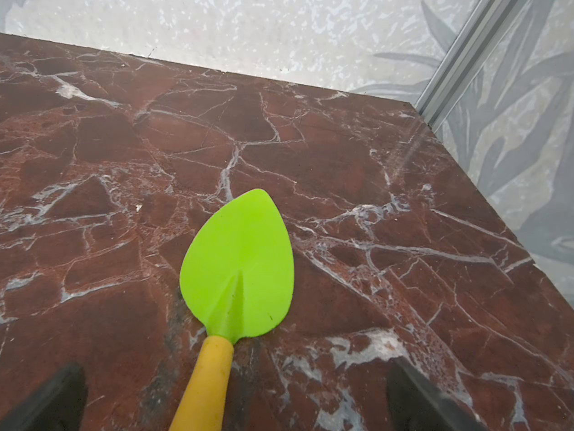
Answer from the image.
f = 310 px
- Does the spot at pixel <165, 211> appear deeper in the image than the spot at pixel <306, 214>? Answer yes or no.
- no
- What depth does the camera see the spot at pixel <191, 362> at? Give it in centimetres. Tell me briefly.
- The spot at pixel <191, 362> sits about 16.3 centimetres away.
- Can you measure the spot at pixel <109, 268> to the spot at pixel <291, 208>? Give it in centimetres. Tell me briefly.
- Close to 14.6 centimetres.
- How far is the spot at pixel <345, 286> from me, looking through this camera? Give it in centimetres. Tell me briefly.
- Somewhere near 22.9 centimetres.
